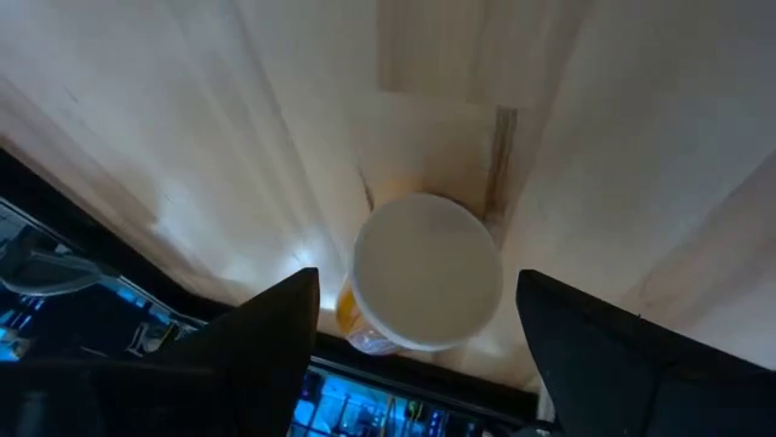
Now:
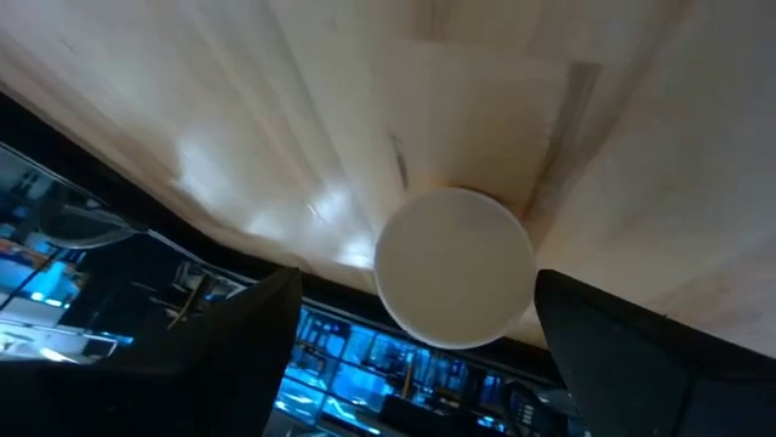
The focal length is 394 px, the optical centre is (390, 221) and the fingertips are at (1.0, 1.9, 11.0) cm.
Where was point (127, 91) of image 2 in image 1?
[119, 137]
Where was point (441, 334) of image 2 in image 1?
[419, 334]
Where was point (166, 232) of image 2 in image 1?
[138, 280]
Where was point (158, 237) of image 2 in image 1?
[128, 285]
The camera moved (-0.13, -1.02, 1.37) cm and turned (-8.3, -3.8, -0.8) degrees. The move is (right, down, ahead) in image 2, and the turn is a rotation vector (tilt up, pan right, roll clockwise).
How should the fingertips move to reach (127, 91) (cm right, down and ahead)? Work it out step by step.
In image 1: (119, 137)
Lens distortion: small
With the camera's turn undone = (119, 137) rotated by (8.3, 3.8, 0.8) degrees = (147, 76)
Disparity in x = 147 − 127 = 20 px
Pixels from centre = 147 − 390 = -243 px
Depth = (focal length × move right − pixels from centre × move ahead) / disparity = (394 × (-0.13) − (-243) × 1.37) / 20 = (-51.22 − (-332.91)) / 20 = 281.69 / 20 = 14.1 cm
Right of the camera = (x − centre x) × depth / focal length = (127 − 390) × 14.1 / 394 = -9.4 cm
Down from the camera = (y − centre y) × depth / focal length = (91 − 221) × 14.1 / 394 = -4.7 cm
Offset = (right, down, depth) − fingertips = (-9.4, -4.7, 14.1) − (1.0, 1.9, 11.0) = (-10.4, -6.6, 3.1) cm
Between the fingers? no
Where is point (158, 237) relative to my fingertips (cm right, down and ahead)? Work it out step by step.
In image 1: (128, 285)
Lens distortion: small
With the camera's turn undone = (128, 285) rotated by (8.3, 3.8, 0.8) degrees = (167, 223)
Disparity in y = 223 − 237 = -14 px
Pixels from centre = 223 − 221 = 2 px
Depth = (focal length × move down − pixels from centre × move ahead) / disparity = (394 × (-1.02) − 2 × 1.37) / (-14) = (-401.88 − 2.74) / (-14) = -404.62 / (-14) = 28.9 cm
Right of the camera ≈ -17.2 cm
Down from the camera ≈ 1.1 cm
Offset = (right, down, depth) − fingertips = (-17.2, 1.1, 28.9) − (1.0, 1.9, 11.0) = (-18.2, -0.8, 17.9) cm
Between the fingers? no
